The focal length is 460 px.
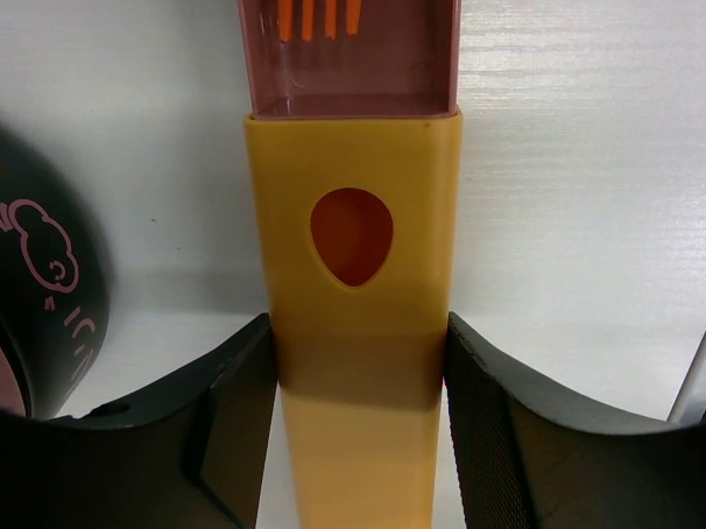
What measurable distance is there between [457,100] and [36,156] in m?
0.12

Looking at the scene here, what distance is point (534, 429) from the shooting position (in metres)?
0.07

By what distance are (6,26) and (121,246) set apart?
0.210 feet

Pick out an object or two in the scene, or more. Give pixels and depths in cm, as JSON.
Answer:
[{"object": "orange fork", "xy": [308, 13], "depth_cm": 10.4}, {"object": "tray", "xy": [348, 78], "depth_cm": 11.0}, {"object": "flat orange bar", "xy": [354, 218], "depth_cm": 11.3}]

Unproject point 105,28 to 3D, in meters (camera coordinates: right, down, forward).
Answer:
(-0.064, -0.061, 0.116)

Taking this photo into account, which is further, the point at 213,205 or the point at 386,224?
the point at 213,205

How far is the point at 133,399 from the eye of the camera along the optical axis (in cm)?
8.1

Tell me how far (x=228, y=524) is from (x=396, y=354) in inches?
2.25

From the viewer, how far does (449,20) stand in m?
0.10

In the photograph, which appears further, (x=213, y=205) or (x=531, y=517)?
(x=213, y=205)

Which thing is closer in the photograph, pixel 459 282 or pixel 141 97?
pixel 141 97

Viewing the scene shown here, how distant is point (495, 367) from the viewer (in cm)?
9.6

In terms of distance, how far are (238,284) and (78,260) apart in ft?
0.15

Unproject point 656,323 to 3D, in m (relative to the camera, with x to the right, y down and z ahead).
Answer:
(0.103, 0.020, 0.153)

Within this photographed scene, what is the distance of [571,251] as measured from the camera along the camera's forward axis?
5.57 inches

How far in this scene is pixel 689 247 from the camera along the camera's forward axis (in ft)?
0.46

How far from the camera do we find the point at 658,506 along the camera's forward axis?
0.04 metres

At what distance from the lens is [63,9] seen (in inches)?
4.50
